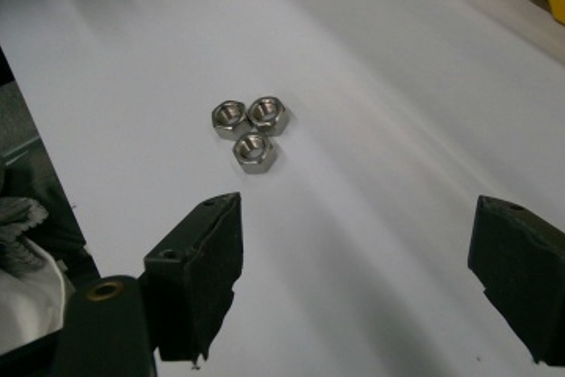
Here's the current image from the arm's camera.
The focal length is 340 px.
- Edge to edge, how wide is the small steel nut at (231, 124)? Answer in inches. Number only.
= 0.8
